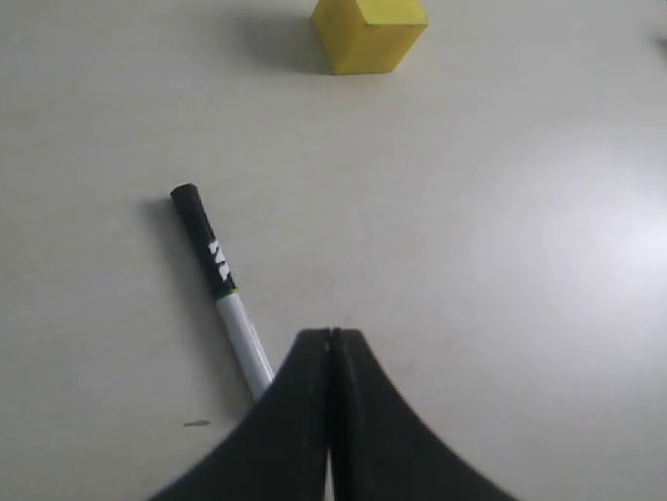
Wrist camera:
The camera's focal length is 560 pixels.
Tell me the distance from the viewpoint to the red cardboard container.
No red cardboard container in view, so I can't say.
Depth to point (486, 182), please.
0.467 meters
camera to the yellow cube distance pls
0.408 meters
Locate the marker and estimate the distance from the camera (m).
(220, 289), 0.335 meters
